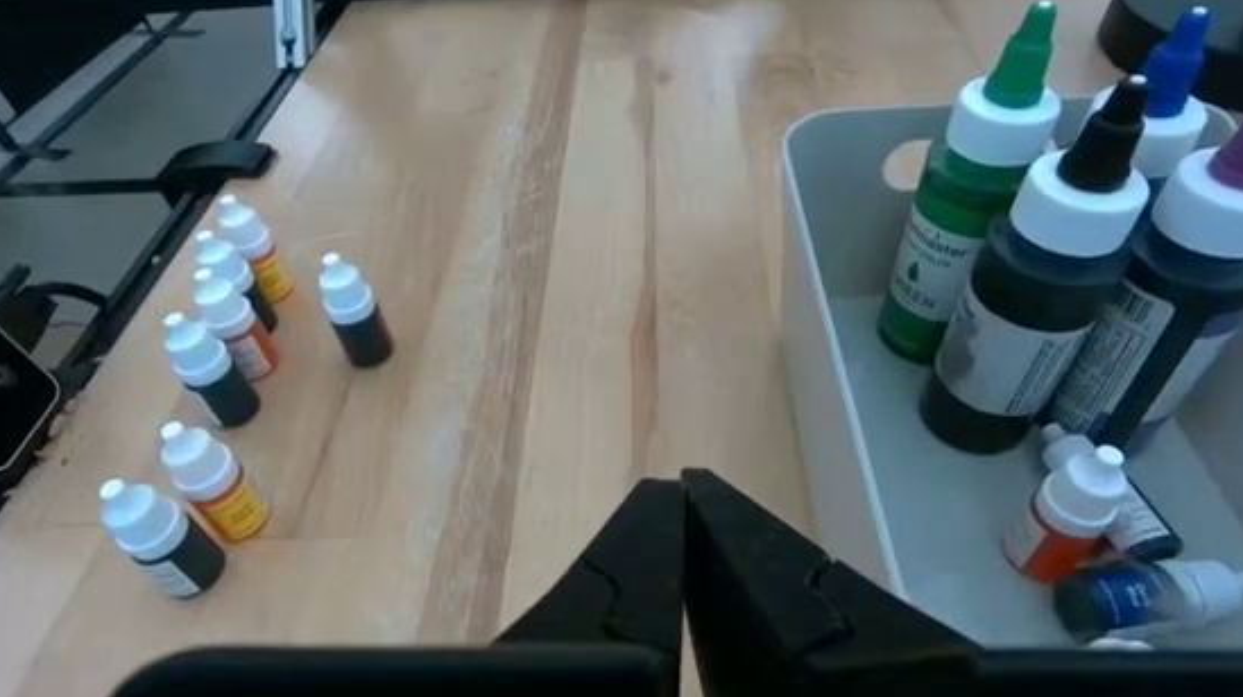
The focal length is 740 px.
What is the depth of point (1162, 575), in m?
0.191
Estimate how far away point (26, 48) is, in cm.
225.4
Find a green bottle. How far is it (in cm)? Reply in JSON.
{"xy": [1008, 107], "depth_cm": 20.1}
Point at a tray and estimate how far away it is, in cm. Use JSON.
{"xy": [913, 514], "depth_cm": 23.0}
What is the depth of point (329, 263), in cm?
26.2
